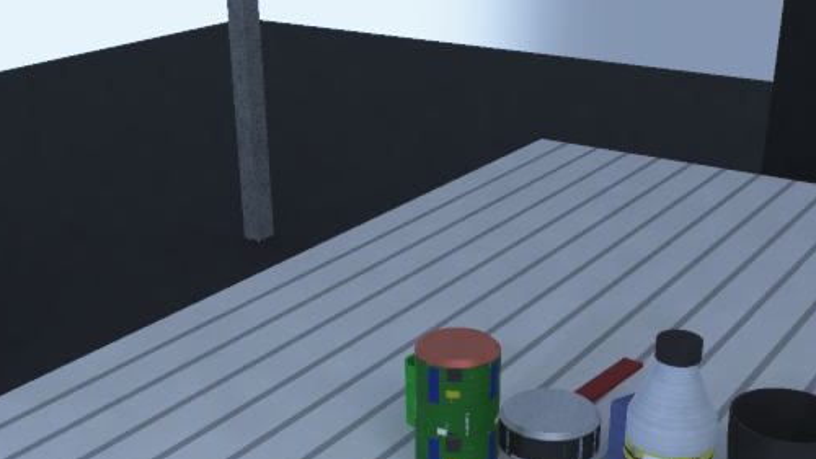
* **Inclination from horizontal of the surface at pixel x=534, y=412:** 0°
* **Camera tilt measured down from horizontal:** 20°
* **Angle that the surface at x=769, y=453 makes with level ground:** 88°
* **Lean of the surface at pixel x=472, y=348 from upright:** 90°
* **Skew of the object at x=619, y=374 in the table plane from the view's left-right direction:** 50°
